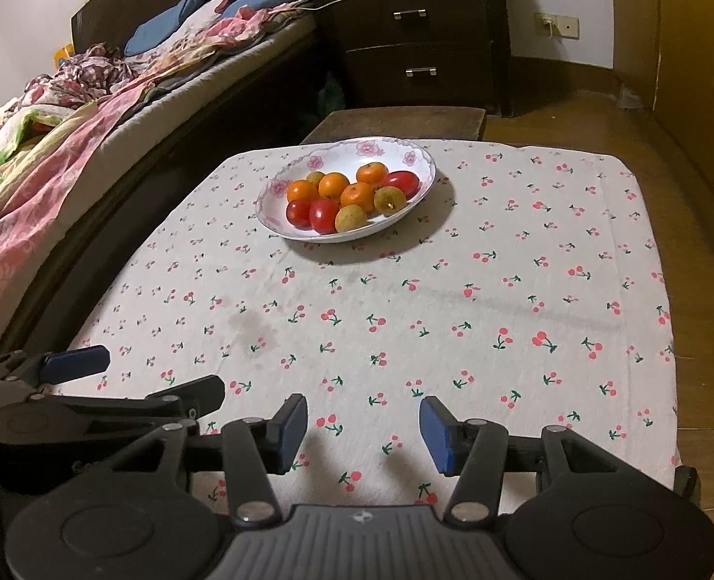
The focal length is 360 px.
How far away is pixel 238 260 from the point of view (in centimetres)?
37.0

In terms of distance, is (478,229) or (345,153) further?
(345,153)

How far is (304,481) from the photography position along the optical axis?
210mm

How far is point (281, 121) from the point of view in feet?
2.745

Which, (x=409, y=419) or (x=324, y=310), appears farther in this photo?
(x=324, y=310)

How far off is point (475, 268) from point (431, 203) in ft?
0.333

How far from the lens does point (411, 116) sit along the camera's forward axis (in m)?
0.546

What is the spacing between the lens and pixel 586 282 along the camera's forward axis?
252 mm

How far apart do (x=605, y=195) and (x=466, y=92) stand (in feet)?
2.869

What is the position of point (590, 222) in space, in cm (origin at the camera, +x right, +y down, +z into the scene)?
(22.0, -6.9, 29.1)

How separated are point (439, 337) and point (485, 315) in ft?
0.129

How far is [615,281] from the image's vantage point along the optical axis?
244 millimetres

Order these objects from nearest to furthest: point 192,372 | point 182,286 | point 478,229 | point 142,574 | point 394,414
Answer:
point 142,574
point 394,414
point 192,372
point 478,229
point 182,286

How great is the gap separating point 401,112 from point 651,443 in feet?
1.886

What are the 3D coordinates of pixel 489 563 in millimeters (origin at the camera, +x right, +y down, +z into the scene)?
(20, 40, 40)

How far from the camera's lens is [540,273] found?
27.0 centimetres

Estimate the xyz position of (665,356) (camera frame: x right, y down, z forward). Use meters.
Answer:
(0.226, 0.043, 0.193)

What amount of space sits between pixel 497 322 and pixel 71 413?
262 millimetres

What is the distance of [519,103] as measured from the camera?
1.079 metres

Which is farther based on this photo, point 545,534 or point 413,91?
point 413,91

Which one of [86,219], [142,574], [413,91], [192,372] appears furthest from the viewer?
[413,91]

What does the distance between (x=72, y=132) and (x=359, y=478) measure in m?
0.618

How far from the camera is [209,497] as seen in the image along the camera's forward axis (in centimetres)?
21.2
